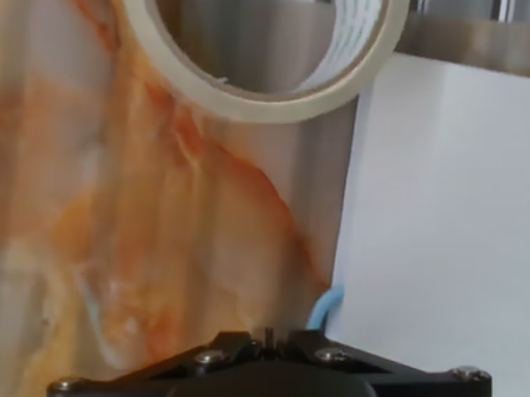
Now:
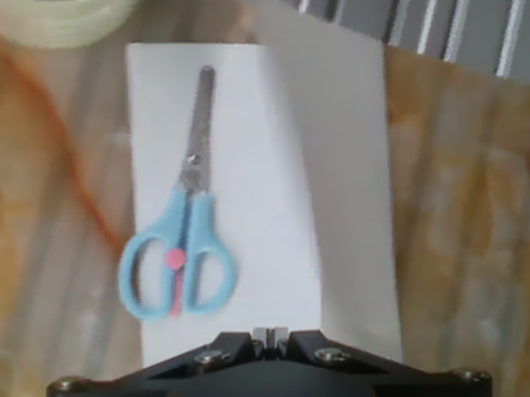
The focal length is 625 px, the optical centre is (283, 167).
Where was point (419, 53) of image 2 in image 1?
out of view
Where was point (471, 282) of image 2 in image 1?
out of view
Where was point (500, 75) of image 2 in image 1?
out of view
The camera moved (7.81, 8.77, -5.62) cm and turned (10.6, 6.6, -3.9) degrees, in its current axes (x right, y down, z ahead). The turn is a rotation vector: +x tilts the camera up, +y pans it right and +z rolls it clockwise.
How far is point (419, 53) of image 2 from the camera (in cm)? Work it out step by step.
Match in image 1: out of view, so can't triangulate
Depth ≈ 38.8 cm
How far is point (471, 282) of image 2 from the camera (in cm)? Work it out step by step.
Match in image 1: out of view, so can't triangulate
Depth ≈ 37.7 cm
